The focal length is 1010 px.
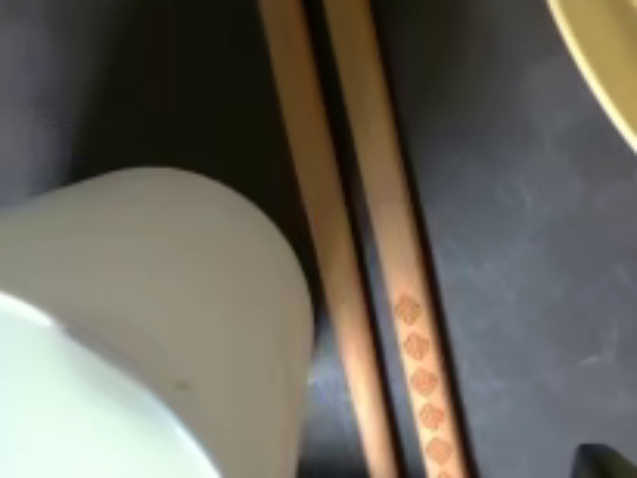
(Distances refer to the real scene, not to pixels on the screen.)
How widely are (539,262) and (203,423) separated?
0.291 feet

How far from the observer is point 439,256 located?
0.186 m

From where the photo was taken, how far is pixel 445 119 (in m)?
0.177

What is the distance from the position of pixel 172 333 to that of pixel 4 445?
7.2 centimetres

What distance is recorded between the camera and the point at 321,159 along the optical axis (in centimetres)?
18.1

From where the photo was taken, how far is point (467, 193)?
181mm

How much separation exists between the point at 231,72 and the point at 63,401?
0.228 ft

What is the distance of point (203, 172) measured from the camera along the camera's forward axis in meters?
0.189

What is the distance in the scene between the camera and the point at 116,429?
19.4cm

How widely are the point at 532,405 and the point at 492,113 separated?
5.6 cm

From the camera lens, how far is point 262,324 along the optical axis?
153 mm

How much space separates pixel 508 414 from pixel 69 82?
103 millimetres

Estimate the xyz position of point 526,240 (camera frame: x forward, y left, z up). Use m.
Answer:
(0.182, -0.037, 0.000)

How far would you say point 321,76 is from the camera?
0.179 metres

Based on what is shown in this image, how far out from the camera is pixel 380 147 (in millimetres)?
178

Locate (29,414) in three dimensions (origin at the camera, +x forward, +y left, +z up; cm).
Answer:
(18.4, 5.3, -3.2)

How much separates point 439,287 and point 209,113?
0.053m

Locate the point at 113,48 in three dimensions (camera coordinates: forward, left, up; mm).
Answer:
(184, 38, 36)
